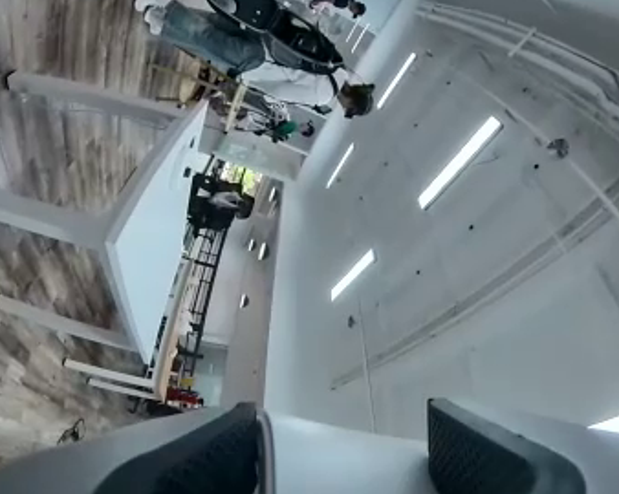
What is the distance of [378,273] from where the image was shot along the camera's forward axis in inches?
180.44

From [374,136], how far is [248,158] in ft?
10.764

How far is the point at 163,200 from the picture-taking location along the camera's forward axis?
0.703 metres

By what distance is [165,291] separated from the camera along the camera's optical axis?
3.575ft

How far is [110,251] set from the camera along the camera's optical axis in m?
0.446

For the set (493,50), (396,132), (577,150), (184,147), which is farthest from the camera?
(396,132)

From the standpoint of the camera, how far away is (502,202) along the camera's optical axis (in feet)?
8.502

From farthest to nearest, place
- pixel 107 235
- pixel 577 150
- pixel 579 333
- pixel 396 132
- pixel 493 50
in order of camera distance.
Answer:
pixel 396 132, pixel 493 50, pixel 577 150, pixel 579 333, pixel 107 235

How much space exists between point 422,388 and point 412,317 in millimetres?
968

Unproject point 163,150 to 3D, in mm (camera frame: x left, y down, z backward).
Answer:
(343, -228, -609)

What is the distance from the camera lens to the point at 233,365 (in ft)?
25.823

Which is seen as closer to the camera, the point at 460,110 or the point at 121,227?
the point at 121,227

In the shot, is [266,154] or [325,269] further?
[266,154]

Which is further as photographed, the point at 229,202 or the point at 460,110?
the point at 460,110

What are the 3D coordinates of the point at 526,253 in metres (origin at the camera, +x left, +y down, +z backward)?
(-1.895, 0.026, -2.006)

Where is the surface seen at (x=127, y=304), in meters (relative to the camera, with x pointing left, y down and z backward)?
(0.434, 0.129, -0.593)

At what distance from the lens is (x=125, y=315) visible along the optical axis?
25.66 inches

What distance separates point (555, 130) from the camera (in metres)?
2.093

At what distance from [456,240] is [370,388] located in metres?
2.348

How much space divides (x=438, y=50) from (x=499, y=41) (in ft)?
10.256

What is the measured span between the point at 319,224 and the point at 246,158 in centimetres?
264.0

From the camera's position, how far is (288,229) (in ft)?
20.754

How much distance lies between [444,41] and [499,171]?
360.3cm
